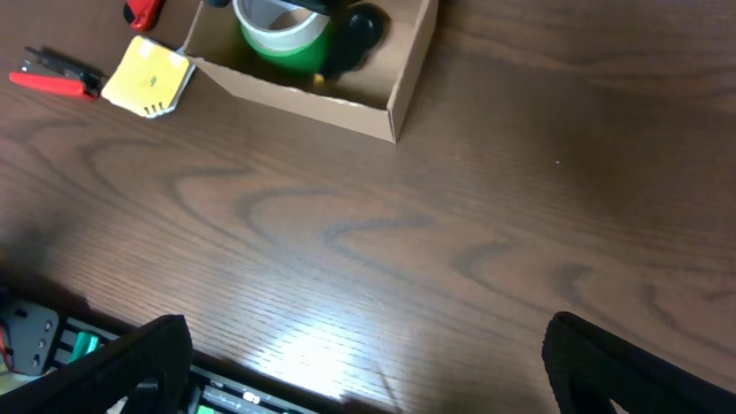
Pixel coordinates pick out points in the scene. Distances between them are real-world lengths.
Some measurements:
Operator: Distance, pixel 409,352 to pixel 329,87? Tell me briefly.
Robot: They're about 285mm apart.
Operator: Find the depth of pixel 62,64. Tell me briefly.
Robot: 433mm.
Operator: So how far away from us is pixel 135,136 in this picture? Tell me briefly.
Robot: Around 427mm.
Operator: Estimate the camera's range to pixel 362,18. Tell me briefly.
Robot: 374mm, roughly.
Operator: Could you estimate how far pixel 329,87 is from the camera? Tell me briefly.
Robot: Depth: 403mm.
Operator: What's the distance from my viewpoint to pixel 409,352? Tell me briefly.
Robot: 363mm or so.
